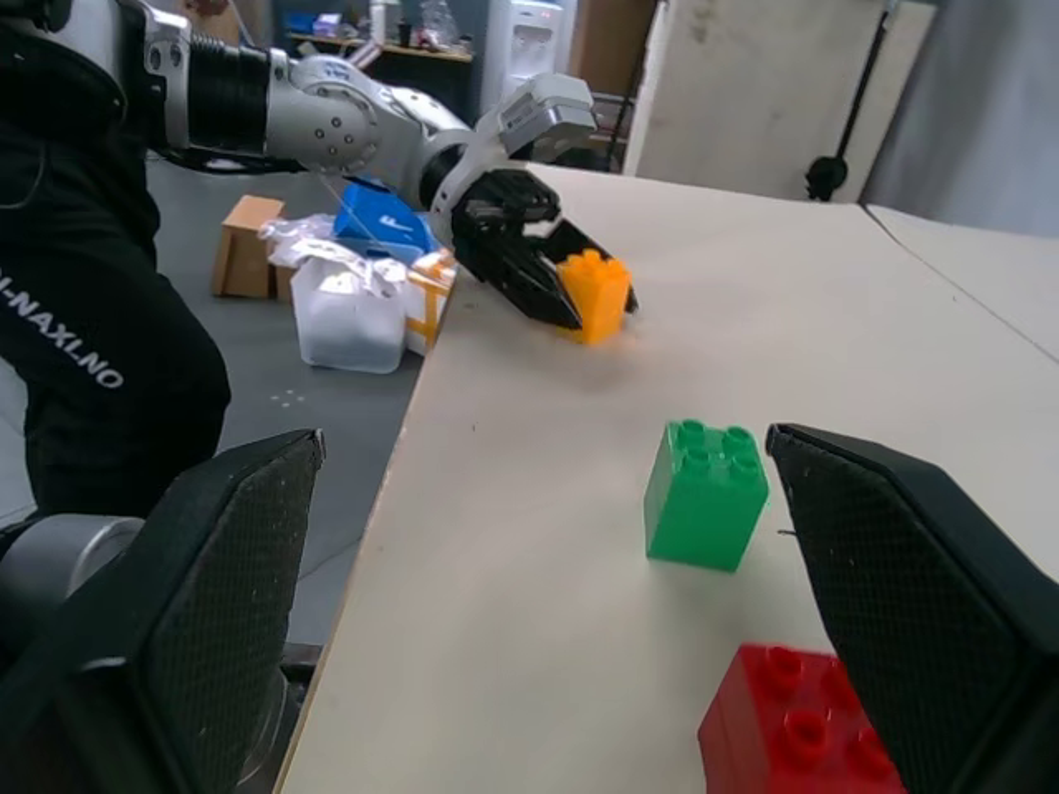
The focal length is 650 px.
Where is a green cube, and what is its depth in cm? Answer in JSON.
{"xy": [709, 495], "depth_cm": 21.0}
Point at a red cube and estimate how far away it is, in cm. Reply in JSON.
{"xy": [793, 728], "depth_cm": 13.4}
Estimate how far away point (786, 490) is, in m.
0.100
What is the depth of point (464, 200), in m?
0.359
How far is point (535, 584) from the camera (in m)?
0.213
